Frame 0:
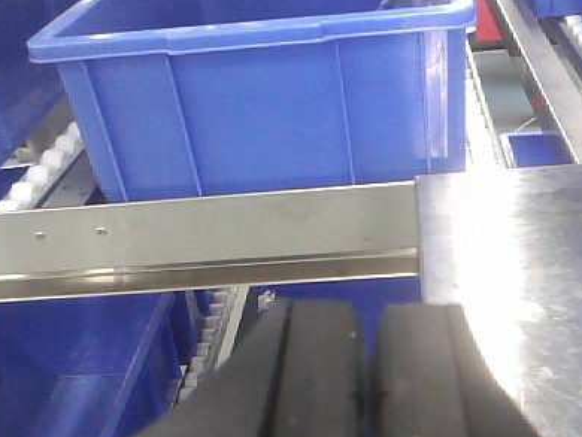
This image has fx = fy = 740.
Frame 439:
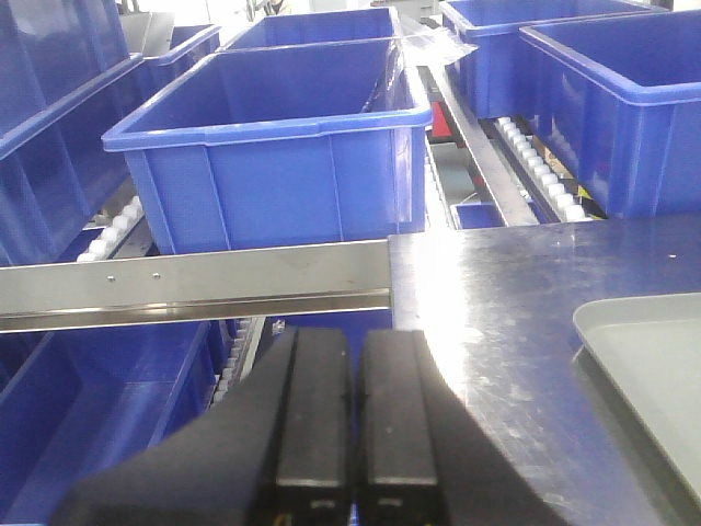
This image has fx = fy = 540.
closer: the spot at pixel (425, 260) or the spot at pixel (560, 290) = the spot at pixel (560, 290)
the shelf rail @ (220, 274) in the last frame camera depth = 64.6 centimeters
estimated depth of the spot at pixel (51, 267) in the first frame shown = 69.5 centimeters
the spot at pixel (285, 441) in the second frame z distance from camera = 8.3 centimeters
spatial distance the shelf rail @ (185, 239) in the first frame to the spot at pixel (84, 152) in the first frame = 22.6 centimeters
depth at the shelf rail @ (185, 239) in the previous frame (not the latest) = 66.4 centimeters
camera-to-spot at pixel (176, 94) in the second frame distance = 77.0 centimeters
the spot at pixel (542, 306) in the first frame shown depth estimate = 40.4 centimeters
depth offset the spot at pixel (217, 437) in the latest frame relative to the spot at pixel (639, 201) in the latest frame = -52.6 centimeters
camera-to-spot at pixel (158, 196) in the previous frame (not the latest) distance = 66.7 centimeters
